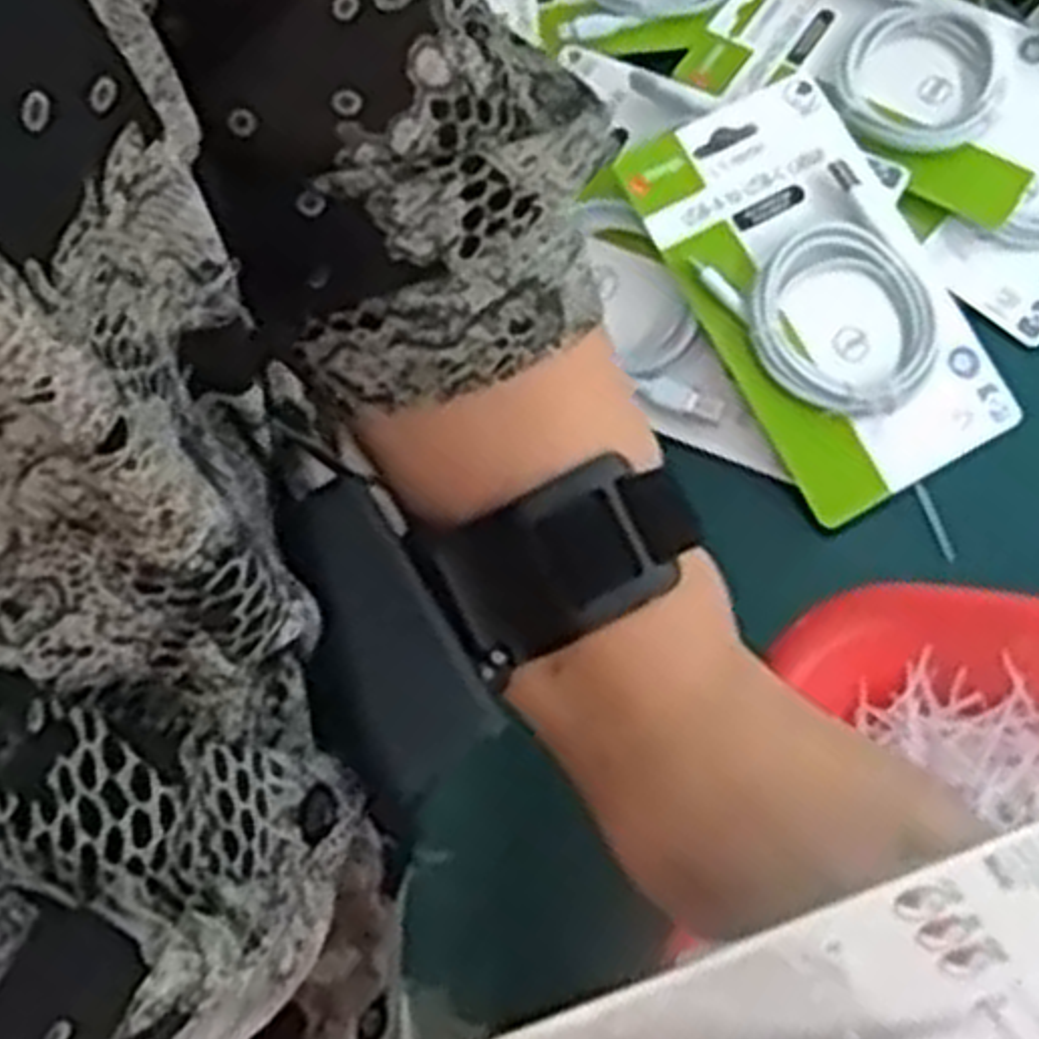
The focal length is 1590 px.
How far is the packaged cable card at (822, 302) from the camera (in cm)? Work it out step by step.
Opposite edges: (709, 112), (925, 478)
True span ~ 17.9 cm
Apparent span = sqrt((925 - 709)**2 + (478 - 112)**2) = 425 px
Depth = focal length * true span / apparent span = 1590 * 17.9 / 425 = 67.0 cm
